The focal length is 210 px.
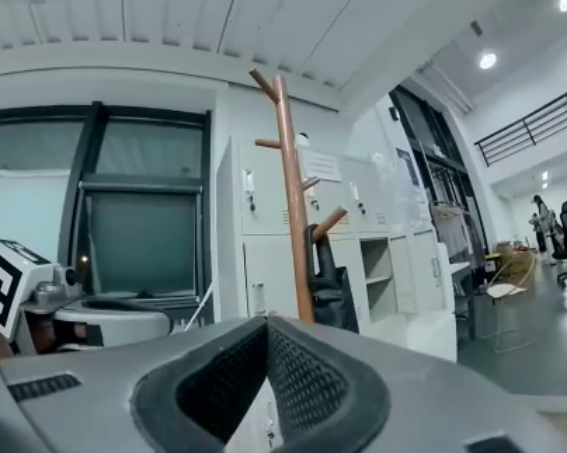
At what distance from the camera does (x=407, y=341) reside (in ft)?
3.453

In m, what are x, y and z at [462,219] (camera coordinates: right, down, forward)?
(2.238, -0.056, 2.244)

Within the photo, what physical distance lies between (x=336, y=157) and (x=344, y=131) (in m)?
1.034

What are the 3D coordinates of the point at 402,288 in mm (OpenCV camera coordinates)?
(647, 340, 1073)

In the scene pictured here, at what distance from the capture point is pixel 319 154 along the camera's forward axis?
1044 millimetres

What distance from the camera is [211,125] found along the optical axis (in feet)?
5.037

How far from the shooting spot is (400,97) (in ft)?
12.059

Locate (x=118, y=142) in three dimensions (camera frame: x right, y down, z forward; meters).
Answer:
(-1.350, -0.682, 1.367)

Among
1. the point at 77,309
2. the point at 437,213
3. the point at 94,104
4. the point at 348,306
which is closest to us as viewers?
the point at 77,309

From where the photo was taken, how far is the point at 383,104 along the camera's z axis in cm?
248.6

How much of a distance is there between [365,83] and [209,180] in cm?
160.6

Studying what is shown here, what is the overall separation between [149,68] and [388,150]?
2.420 meters

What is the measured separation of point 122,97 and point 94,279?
4.613 feet

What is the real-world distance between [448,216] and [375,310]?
1897 mm

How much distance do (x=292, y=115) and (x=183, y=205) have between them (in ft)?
3.791

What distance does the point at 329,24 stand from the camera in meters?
1.189

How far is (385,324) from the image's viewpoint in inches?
39.57

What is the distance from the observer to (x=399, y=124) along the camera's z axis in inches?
99.43

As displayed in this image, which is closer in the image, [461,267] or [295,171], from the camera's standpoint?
[295,171]

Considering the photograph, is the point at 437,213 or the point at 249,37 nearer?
the point at 249,37

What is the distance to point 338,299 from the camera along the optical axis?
32.3cm

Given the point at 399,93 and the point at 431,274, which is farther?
the point at 399,93

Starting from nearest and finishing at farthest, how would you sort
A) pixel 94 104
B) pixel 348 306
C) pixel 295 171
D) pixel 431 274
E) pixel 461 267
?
pixel 348 306, pixel 295 171, pixel 431 274, pixel 94 104, pixel 461 267
